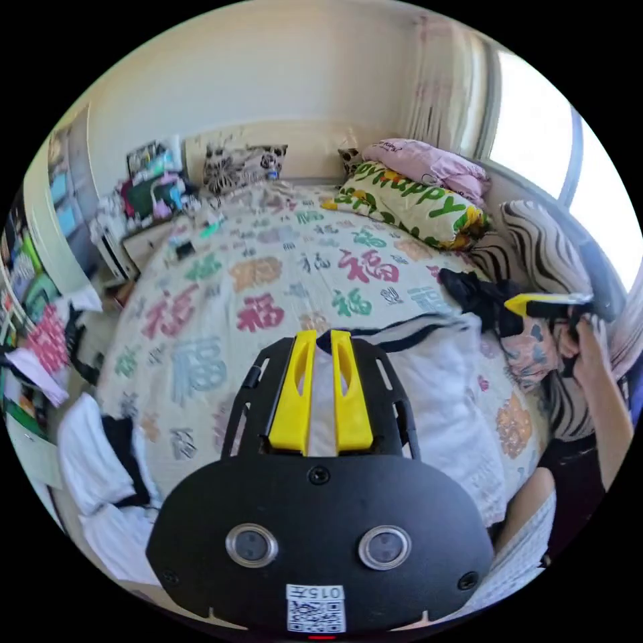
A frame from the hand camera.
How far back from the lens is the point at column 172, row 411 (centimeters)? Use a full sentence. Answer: From where the picture was taken, the point at column 172, row 411 is about 36.0 cm away.
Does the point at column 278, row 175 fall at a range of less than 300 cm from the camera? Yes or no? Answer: Yes
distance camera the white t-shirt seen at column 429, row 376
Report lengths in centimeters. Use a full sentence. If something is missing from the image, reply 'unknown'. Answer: Looking through the camera, the white t-shirt seen at column 429, row 376 is about 47.2 cm away.
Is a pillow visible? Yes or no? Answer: Yes
